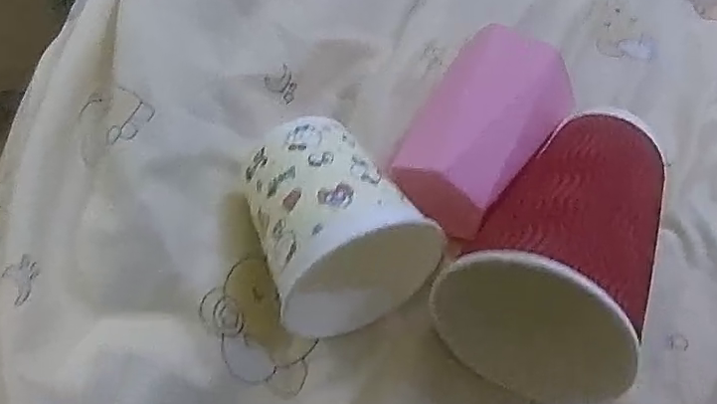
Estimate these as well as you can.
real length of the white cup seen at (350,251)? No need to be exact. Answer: 9 cm.
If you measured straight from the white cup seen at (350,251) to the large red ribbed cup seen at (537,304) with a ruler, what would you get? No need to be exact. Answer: 7 cm.
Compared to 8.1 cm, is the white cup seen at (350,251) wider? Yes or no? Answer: No.
